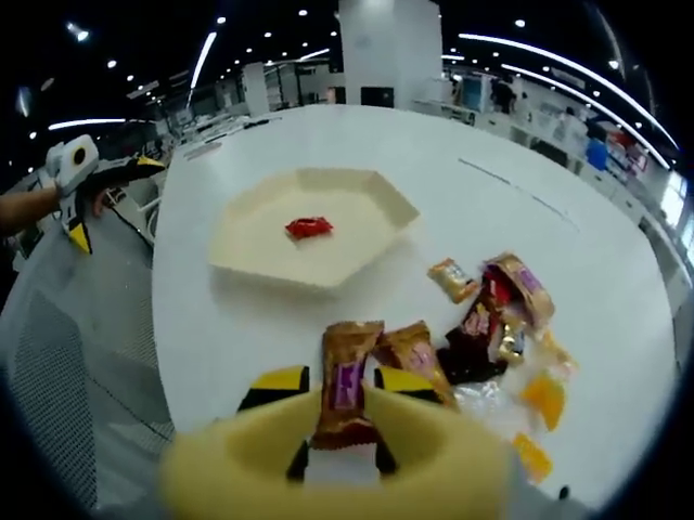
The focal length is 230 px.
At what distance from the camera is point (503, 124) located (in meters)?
1.406

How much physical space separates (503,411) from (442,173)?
363 mm

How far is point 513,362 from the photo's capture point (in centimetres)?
11.8

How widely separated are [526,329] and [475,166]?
0.380 meters

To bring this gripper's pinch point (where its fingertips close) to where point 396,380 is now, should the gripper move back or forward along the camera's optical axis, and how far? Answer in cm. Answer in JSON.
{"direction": "back", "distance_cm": 3.6}

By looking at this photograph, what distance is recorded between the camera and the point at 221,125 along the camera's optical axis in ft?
3.618

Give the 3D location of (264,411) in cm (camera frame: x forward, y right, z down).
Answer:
(6.2, -2.6, 4.9)

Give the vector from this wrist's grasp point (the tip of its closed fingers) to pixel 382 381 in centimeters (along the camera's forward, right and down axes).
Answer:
(-3.4, 0.7, -0.3)

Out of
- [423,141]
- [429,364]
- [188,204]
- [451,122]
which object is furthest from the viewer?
[451,122]

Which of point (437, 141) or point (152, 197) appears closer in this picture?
point (437, 141)

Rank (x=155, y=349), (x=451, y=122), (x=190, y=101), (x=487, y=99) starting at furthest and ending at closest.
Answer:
(x=190, y=101)
(x=487, y=99)
(x=451, y=122)
(x=155, y=349)

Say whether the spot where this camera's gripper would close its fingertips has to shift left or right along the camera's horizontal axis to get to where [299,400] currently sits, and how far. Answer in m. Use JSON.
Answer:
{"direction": "left", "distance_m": 0.028}

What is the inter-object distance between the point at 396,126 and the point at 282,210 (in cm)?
61.4

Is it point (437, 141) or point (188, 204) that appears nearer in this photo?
point (188, 204)

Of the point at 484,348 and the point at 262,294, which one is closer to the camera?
the point at 484,348

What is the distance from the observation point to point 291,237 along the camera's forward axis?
0.232m

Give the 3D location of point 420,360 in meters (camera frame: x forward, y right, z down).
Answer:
(0.123, 0.047, 0.056)

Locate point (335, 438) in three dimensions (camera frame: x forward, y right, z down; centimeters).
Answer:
(9.5, -0.3, 9.0)

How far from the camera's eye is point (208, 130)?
1.096 meters

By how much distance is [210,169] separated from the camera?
486 millimetres

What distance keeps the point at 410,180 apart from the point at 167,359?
0.382m

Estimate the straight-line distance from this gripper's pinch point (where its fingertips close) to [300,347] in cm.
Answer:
4.7

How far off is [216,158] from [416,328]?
0.714 meters

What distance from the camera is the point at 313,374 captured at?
0.451 ft

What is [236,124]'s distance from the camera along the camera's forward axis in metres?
1.085

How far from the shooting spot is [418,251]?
0.211 m

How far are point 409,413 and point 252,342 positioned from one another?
12.9 centimetres
